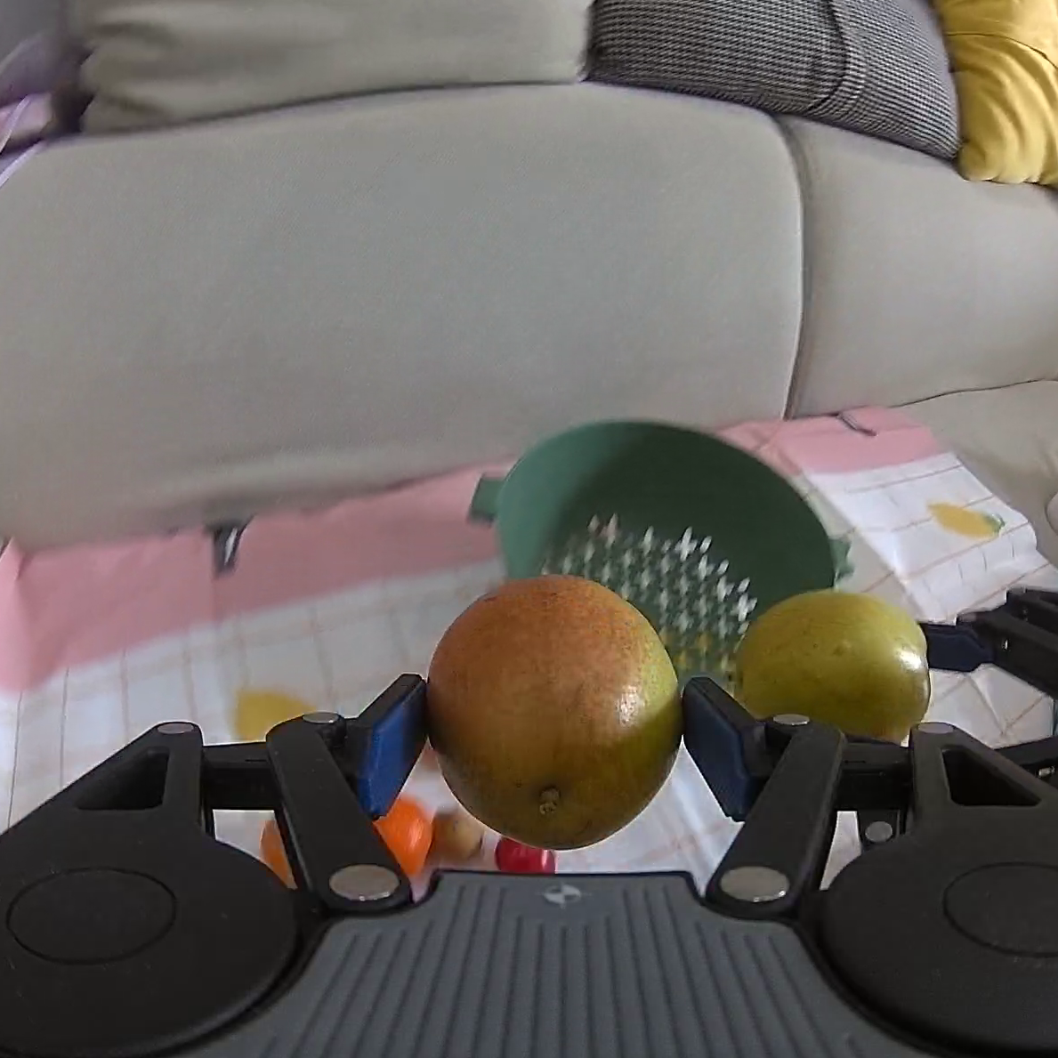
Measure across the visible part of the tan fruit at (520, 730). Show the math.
True size ≈ 5.3 cm
Endpoints: (443, 775), (663, 649)
Size in pixels = √((663 − 443)² + (775 − 649)²) = 254 px
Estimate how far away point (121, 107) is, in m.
0.337
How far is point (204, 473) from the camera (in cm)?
44.5
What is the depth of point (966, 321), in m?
0.709
